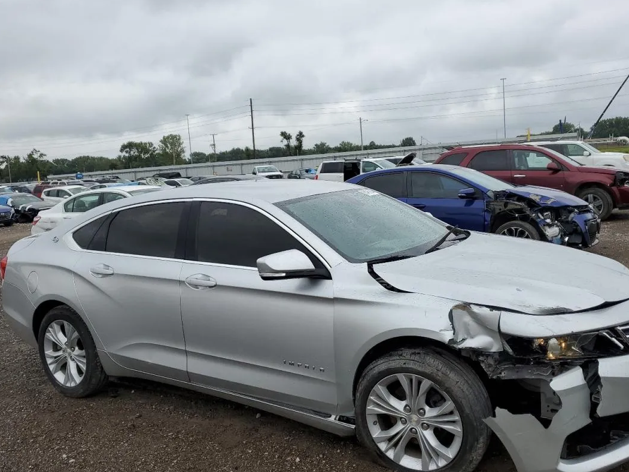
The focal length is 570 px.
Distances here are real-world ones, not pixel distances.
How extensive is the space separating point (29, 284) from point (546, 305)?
381cm

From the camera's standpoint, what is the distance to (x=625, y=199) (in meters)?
11.8

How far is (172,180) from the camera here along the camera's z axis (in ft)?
110

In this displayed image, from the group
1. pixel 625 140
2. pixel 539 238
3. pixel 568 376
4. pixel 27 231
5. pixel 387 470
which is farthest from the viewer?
pixel 625 140

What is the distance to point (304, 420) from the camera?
330cm

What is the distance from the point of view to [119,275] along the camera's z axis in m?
4.02

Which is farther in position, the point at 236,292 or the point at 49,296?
the point at 49,296

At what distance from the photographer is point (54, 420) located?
405 centimetres

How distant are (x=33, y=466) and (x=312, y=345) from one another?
1856mm

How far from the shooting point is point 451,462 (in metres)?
2.84

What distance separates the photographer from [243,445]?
348cm

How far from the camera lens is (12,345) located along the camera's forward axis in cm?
584

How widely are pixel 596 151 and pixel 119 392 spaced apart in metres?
18.6

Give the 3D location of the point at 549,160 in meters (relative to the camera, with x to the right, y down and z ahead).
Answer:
(4.96, -1.60, 11.88)

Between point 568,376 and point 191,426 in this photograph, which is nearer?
point 568,376

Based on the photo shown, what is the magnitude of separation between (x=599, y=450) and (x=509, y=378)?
550 mm

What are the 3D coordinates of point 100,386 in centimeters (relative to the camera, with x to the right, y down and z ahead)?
(-160, 113, 432)

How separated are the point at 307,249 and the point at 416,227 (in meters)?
1.06

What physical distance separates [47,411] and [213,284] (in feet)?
5.85

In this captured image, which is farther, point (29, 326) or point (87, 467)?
point (29, 326)

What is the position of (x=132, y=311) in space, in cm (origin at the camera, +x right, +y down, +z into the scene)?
(-124, 51, 391)

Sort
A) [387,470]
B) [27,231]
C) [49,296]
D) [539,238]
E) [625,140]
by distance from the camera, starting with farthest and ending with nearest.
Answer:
[625,140] → [27,231] → [539,238] → [49,296] → [387,470]

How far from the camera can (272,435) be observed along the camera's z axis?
359 centimetres
